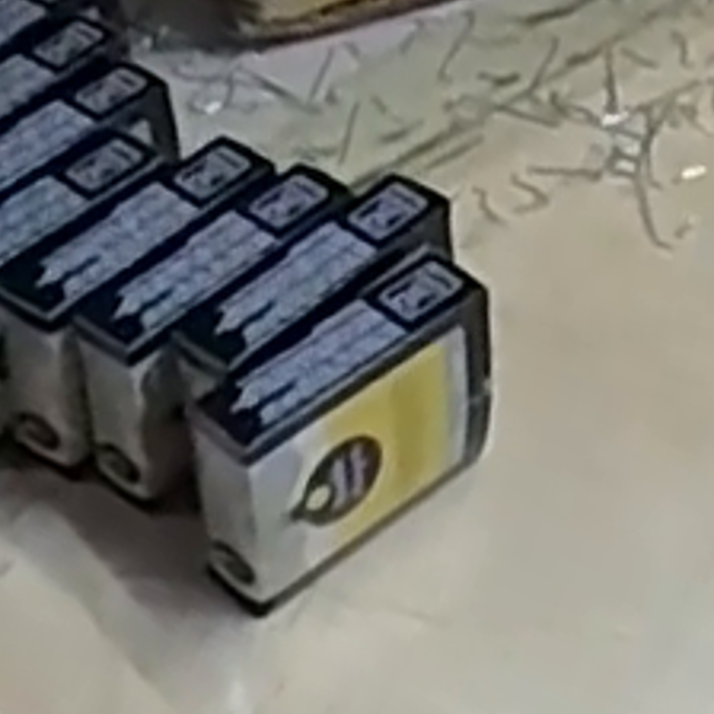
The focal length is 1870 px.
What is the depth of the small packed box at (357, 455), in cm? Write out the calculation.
Endpoints: (204, 532), (490, 321)
True size: about 8.0 cm
Apparent size = sqrt((490 - 204)^2 + (532 - 321)^2) = 355 px
Distance from the camera = focal length * true size / apparent size = 1870 * 8.0 / 355 = 42.1 cm
